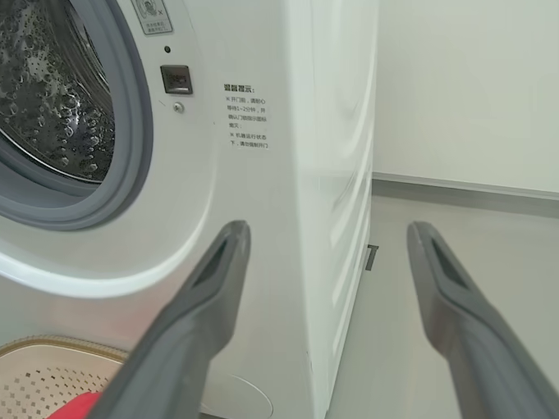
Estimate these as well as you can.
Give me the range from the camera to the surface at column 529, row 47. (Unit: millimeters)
about 742 mm
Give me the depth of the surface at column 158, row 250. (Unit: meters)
about 0.413 m
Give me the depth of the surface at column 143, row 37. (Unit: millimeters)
about 304 mm
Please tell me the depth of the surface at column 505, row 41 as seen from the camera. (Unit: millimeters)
about 753 mm
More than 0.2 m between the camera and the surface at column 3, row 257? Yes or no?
yes
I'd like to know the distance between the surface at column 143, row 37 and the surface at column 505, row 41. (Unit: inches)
about 28.8 in
